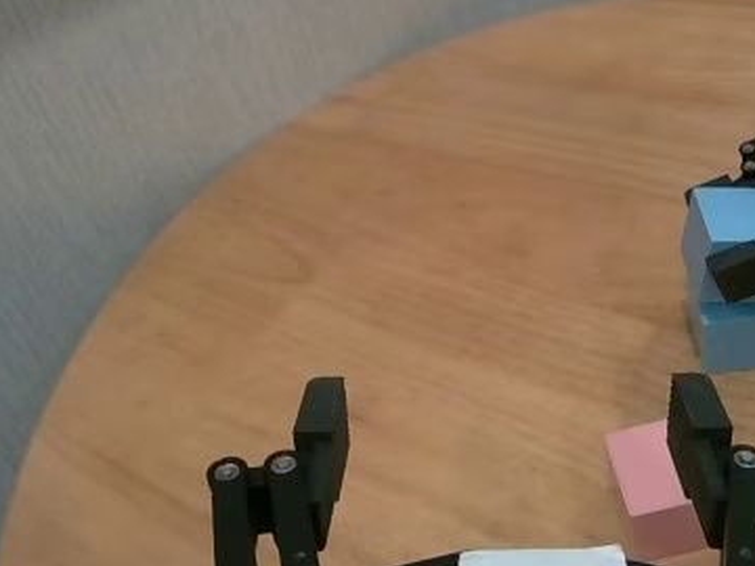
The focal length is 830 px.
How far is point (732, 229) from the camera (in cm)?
28.0
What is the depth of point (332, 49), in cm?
52.3
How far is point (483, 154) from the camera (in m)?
0.45
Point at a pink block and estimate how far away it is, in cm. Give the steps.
Location: (663, 523)
Endpoints: (638, 425), (671, 553)
Span in pixels = √((671 − 638)² + (553 − 425)²) = 132 px
True span ≈ 4.0 cm
Distance = focal length × true span / span in pixels = 830 × 4.0 / 132 = 25.2 cm
